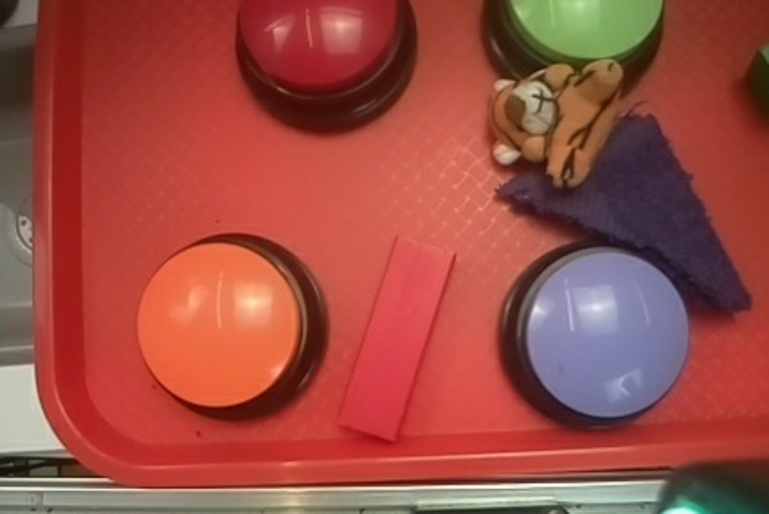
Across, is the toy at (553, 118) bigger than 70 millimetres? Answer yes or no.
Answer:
no
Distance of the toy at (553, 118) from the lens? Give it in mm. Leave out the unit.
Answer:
262
